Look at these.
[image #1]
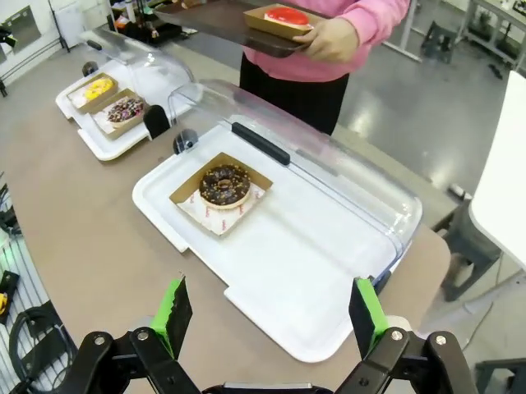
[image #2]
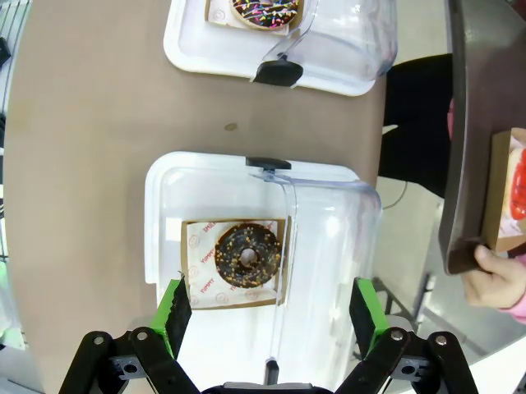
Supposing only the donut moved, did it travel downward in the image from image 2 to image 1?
no
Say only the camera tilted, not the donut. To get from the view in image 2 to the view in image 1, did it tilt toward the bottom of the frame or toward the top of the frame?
toward the bottom of the frame
